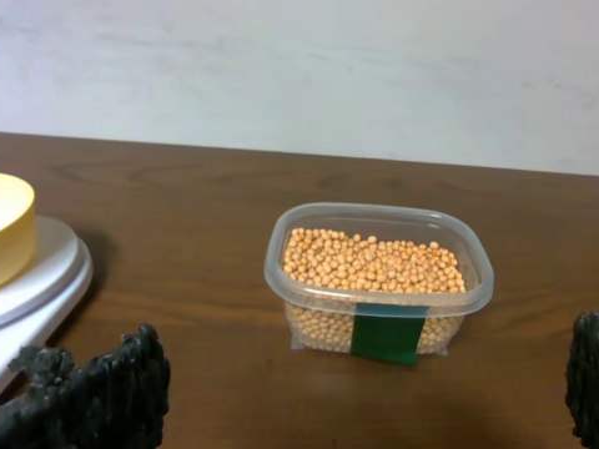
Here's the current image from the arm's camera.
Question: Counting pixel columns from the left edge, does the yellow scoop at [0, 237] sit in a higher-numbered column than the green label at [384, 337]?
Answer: no

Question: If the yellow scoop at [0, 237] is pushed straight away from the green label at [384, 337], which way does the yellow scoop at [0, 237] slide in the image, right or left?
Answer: left

